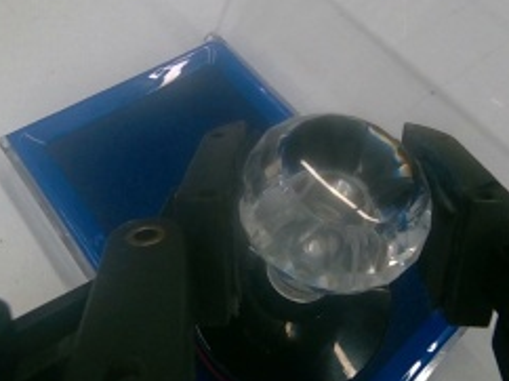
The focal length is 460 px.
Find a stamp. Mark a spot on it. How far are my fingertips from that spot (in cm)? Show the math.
Where the fingertips would meet: pixel (323, 178), depth ≈ 11.2 cm
Stamp: pixel (333, 205), depth ≈ 8.0 cm
Forward = object depth - fingertip depth = 8.0 - 11.2 = -3.2 cm
Right of the fingertips ≈ -0.1 cm
Down from the fingertips ≈ 0.3 cm
Distance = √(forward² + right² + down²) = √((-3.2)² + (-0.1)² + 0.3²) = 3.2 cm
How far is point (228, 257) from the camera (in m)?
0.079
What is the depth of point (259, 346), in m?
0.097
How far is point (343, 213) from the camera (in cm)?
7.9
